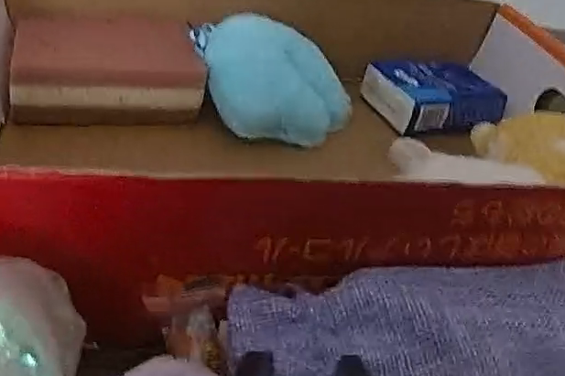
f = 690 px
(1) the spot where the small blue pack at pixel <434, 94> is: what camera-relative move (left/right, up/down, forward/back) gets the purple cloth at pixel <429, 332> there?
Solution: right 1.7 in; up 3.7 in; forward 8.5 in
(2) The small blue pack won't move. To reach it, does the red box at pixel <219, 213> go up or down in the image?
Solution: up
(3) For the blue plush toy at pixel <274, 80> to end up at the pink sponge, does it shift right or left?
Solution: left
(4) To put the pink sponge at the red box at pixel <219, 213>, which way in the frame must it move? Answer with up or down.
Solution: down
